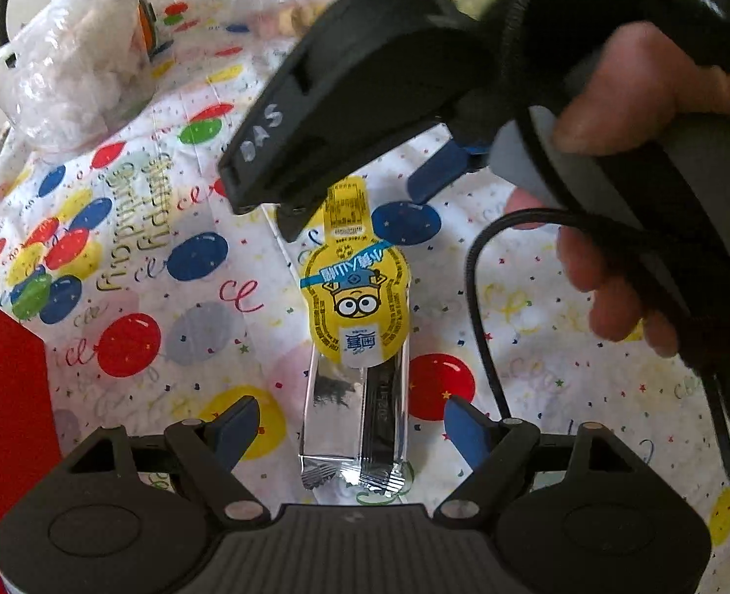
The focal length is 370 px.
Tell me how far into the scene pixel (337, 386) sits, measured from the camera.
16.5 cm.
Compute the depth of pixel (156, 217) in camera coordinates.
24.7 cm.
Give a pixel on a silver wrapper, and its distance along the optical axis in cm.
(357, 423), 15.6 cm
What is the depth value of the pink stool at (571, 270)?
The camera can't see the pink stool from here.
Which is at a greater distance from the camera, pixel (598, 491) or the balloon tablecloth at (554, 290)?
The balloon tablecloth at (554, 290).
